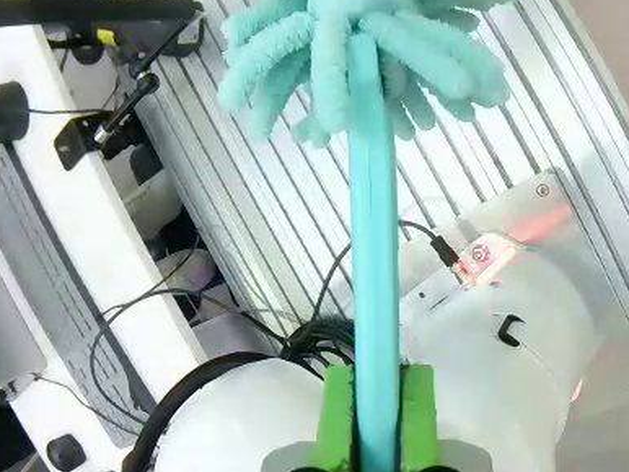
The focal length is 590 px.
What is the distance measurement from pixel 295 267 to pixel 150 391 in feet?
0.825

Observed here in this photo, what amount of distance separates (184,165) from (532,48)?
1.401ft

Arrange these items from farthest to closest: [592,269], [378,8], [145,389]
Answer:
[145,389] > [592,269] > [378,8]

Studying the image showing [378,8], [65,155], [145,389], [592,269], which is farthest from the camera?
[145,389]

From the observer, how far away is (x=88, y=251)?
27.28 inches

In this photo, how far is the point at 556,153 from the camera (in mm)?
471

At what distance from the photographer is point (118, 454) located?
2.662ft

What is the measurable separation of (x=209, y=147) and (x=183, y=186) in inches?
2.72

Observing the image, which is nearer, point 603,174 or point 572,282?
point 603,174

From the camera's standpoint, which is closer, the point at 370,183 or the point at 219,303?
the point at 370,183

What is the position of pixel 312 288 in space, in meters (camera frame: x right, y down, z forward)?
(-0.003, 0.059, 0.660)

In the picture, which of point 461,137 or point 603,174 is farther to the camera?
point 461,137

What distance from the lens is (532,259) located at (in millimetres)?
500

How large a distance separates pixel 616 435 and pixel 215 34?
1258 mm

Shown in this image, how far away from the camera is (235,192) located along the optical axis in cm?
67.4

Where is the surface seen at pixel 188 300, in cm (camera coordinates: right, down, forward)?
(-16.0, 8.0, 72.8)

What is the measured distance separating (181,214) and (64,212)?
0.151 meters

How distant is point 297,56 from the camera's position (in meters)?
0.127

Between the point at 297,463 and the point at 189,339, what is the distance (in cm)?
58.4

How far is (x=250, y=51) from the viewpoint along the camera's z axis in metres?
0.126

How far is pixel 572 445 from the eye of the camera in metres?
1.307

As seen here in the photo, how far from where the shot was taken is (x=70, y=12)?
51.3 centimetres

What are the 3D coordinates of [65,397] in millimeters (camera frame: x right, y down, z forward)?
(-387, 245, 832)
